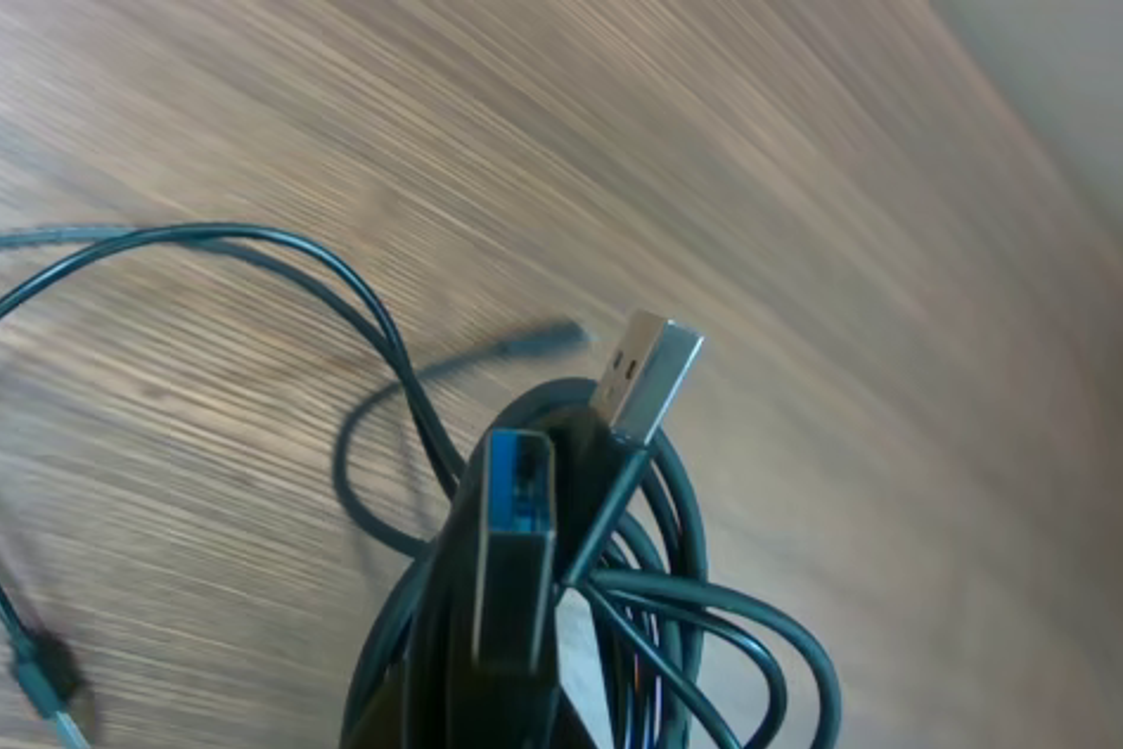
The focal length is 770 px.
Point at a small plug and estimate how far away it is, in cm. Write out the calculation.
Position in the image: (43, 667)
Opposite edges: (26, 638), (84, 731)
Span in the image = sqrt((84 - 26)**2 + (731 - 638)**2) = 110 px
True span ~ 2.8 cm
Distance = focal length * true span / span in the image = 770 * 2.8 / 110 = 19.6 cm
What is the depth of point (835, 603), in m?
0.357
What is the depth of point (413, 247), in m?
0.252
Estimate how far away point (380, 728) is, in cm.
7.3
